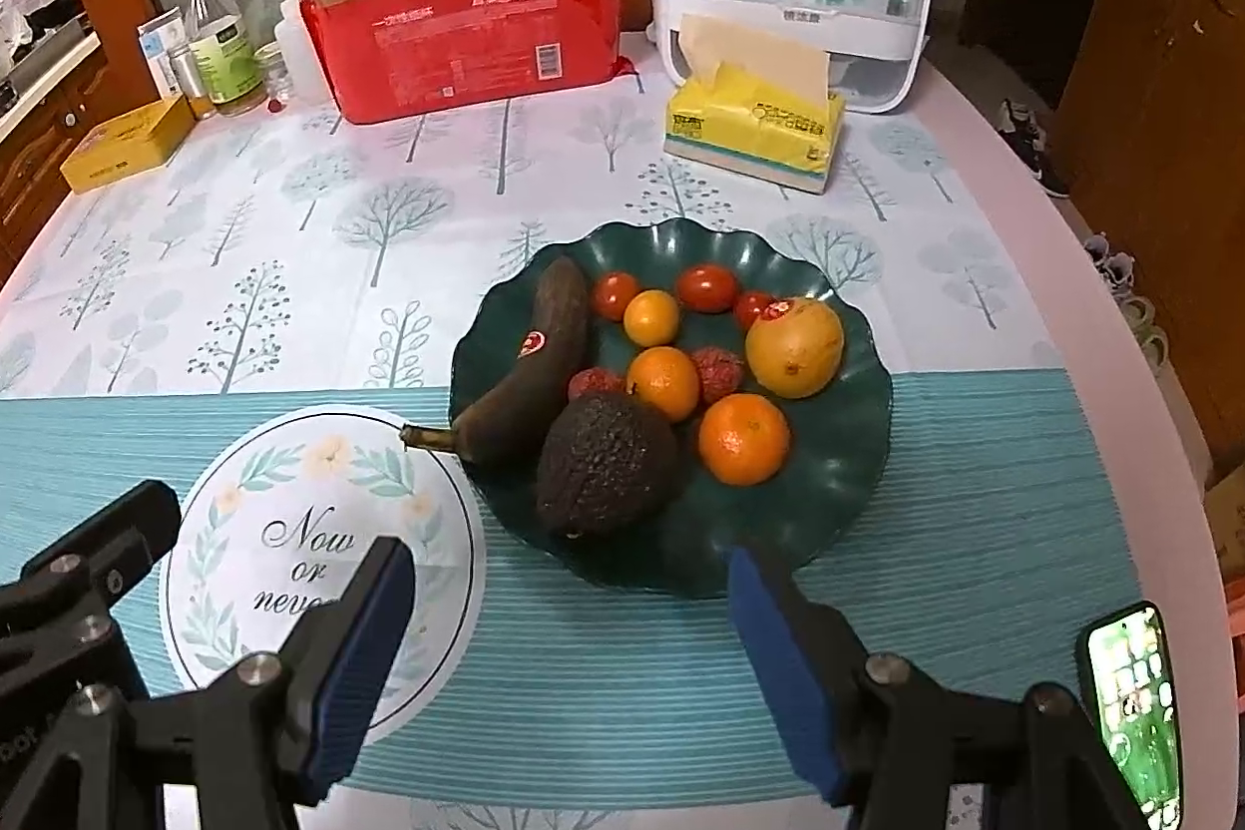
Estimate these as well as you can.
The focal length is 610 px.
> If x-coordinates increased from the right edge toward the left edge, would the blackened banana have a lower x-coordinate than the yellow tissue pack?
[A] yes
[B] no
B
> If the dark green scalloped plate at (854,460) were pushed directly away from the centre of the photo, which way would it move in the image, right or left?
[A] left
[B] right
B
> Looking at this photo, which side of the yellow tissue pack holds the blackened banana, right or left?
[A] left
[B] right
A
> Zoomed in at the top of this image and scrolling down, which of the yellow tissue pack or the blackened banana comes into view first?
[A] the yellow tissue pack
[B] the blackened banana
A
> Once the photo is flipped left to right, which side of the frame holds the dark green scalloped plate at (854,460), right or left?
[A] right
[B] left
B
